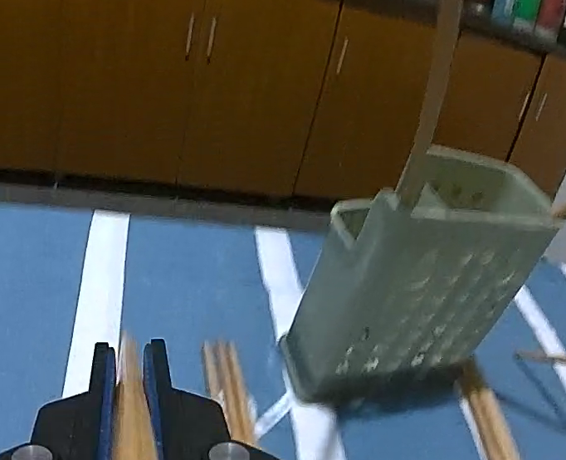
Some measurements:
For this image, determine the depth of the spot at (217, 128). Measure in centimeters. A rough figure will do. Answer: 146
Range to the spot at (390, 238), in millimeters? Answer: 228
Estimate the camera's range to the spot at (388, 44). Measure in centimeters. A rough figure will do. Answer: 142
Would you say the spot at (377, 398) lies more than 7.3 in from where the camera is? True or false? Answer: true
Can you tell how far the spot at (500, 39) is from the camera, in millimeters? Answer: 1491
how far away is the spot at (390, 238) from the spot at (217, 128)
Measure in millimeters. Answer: 1284
